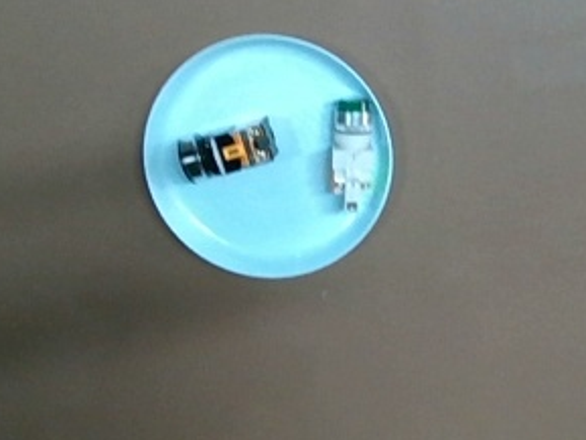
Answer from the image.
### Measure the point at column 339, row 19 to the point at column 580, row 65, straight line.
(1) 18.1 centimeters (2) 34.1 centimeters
1

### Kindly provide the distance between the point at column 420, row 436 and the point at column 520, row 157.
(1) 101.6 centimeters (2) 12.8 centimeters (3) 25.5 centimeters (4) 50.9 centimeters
3

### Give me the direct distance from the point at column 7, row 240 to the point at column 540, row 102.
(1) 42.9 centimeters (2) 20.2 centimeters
1

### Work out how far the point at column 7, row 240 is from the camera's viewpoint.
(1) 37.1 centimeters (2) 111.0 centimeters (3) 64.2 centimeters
3

